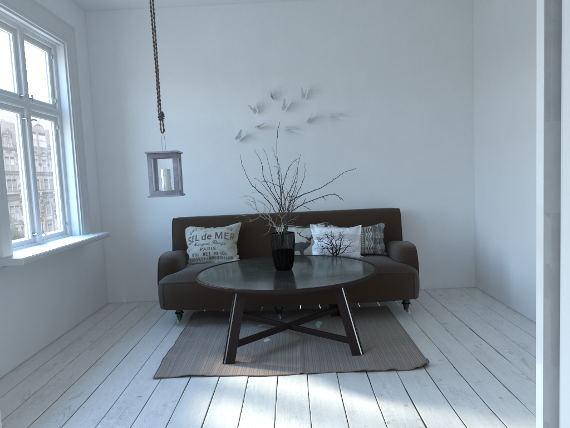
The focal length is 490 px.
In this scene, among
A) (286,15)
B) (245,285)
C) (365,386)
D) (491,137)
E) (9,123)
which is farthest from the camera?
(286,15)

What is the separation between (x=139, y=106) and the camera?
4747mm

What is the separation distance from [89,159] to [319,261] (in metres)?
2.41

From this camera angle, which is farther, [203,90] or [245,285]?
[203,90]

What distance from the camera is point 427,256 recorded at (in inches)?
191

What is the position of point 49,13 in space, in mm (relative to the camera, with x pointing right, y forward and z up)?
(-1820, 3810, 1615)

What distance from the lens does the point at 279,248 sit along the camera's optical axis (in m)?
3.49

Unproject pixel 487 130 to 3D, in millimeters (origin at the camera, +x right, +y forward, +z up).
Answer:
(1815, 4415, 825)

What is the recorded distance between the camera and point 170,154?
343 centimetres

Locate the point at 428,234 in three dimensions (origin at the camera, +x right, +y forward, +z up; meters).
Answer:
(1.41, 4.84, -0.12)

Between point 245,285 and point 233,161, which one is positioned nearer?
point 245,285

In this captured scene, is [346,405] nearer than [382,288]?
Yes

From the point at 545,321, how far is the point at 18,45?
381 centimetres

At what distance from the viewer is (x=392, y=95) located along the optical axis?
4.72 m

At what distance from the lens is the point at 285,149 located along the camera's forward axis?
4.77m

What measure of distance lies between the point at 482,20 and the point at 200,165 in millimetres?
2909

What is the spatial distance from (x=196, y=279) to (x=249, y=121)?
6.44 feet

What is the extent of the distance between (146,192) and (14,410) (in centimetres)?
255

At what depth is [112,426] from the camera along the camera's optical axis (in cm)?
240

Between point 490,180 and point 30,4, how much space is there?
155 inches

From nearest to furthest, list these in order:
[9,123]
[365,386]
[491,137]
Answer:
[365,386], [9,123], [491,137]

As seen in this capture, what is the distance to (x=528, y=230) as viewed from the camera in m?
3.74

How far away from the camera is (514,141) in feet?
12.8
